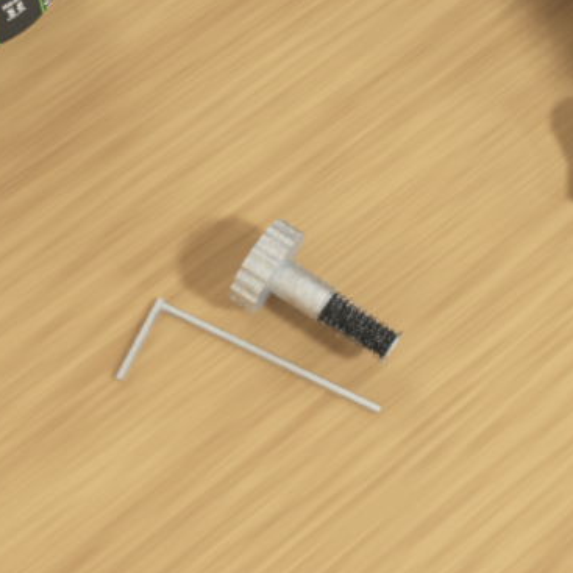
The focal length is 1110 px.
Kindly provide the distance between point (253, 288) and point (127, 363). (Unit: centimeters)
4.7
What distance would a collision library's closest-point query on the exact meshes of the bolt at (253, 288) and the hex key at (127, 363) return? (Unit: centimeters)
0.9
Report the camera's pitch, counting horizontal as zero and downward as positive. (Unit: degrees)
74
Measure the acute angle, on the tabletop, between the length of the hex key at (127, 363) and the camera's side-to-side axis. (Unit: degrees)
25
